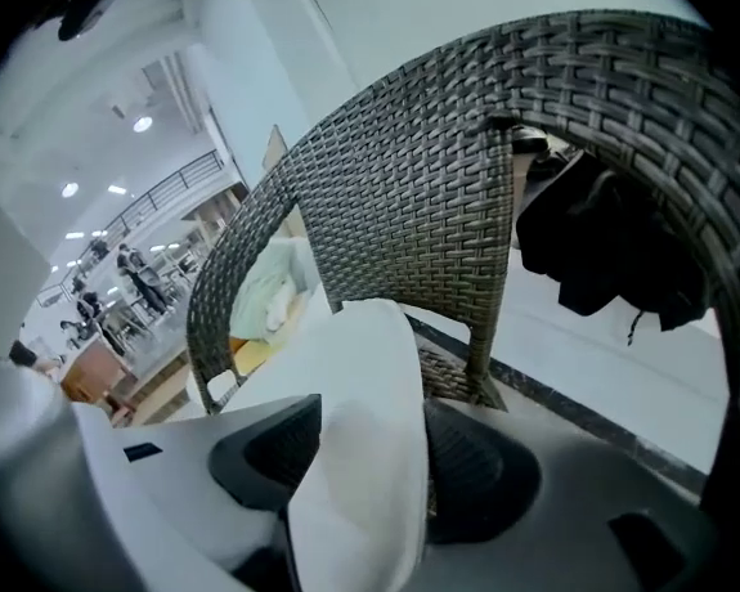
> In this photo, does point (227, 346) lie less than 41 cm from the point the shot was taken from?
Yes.
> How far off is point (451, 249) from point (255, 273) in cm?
Estimated: 78.9 cm.
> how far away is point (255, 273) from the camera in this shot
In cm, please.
The depth is 73.0 cm.
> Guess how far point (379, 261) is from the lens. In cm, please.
The depth is 23.7 cm.
